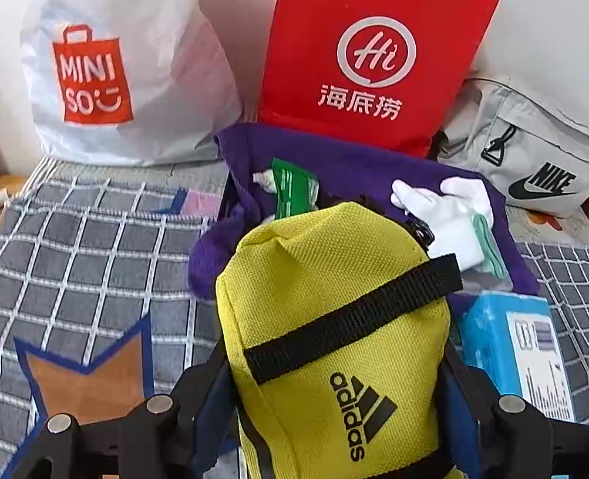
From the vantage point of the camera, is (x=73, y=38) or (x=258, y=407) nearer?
(x=258, y=407)

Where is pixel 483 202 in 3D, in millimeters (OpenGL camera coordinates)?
(201, 40, -348)

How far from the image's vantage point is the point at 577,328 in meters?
0.351

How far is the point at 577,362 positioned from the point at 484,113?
34.2 cm

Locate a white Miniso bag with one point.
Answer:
(106,27)

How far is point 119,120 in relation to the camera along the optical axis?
0.303m

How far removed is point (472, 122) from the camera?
1.405 feet

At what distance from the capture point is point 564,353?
1.055 ft

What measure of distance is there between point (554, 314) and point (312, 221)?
1.368ft

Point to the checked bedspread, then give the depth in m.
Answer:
(65, 245), 0.303 m

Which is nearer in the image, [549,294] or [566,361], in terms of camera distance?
[566,361]

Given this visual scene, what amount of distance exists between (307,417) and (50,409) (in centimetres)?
24.4

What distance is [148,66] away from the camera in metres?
0.264

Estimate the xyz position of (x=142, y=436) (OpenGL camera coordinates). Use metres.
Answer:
(-0.035, -0.043, -0.066)

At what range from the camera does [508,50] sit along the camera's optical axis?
0.431 meters

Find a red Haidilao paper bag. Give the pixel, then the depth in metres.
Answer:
[370,45], 0.335 metres

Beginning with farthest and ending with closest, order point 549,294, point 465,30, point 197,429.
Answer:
point 549,294 > point 465,30 > point 197,429

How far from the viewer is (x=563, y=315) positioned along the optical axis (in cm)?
35.4

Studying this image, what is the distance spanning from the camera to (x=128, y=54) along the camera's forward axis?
0.823 ft
